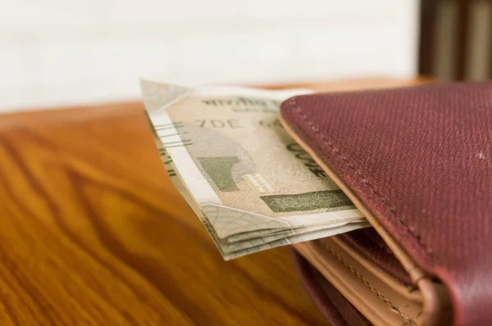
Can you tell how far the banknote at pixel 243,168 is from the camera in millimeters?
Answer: About 231 millimeters
